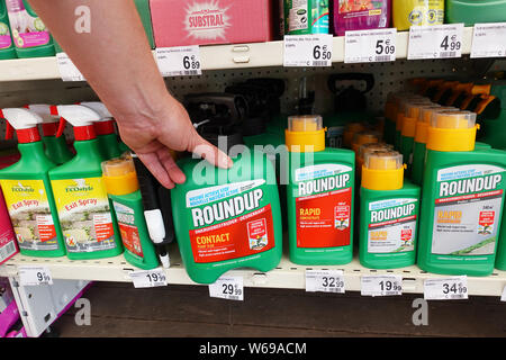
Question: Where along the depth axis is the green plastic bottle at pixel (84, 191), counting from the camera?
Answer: 83.9 cm

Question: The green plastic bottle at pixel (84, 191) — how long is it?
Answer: 27.7 cm

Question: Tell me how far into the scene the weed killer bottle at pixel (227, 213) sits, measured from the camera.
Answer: 74.8 cm

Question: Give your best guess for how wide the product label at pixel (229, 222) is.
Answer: 13.4 cm

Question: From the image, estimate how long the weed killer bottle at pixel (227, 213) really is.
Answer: 26.0 cm

